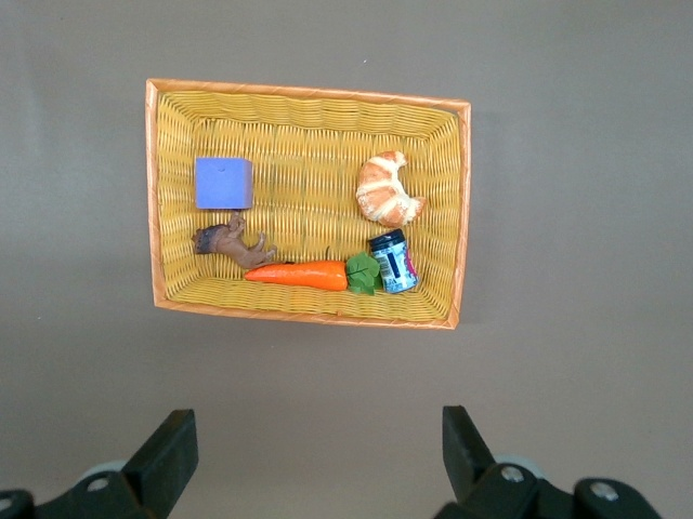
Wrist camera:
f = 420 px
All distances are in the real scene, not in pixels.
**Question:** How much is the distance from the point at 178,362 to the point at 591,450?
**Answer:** Around 634 millimeters

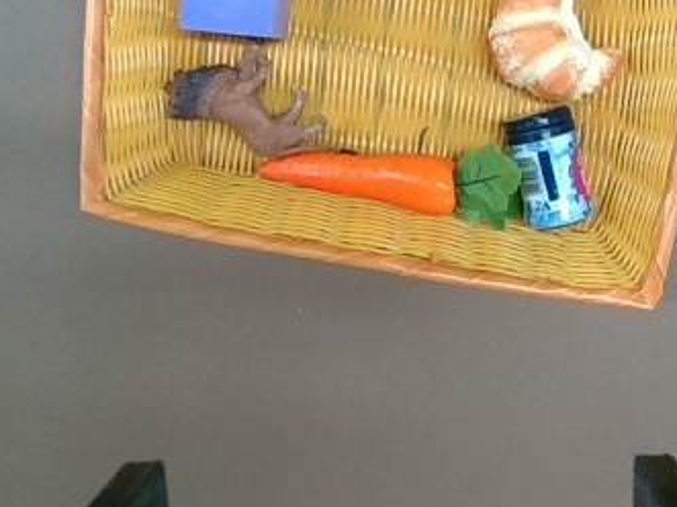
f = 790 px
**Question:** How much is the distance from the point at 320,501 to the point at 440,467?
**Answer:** Around 98 millimeters

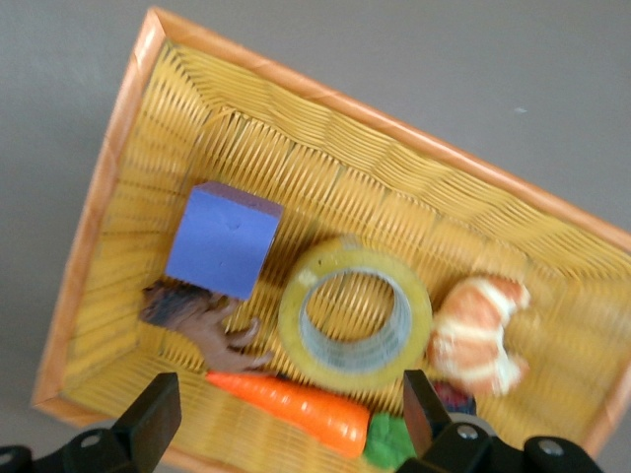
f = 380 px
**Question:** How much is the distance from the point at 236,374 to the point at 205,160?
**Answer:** Around 179 millimeters

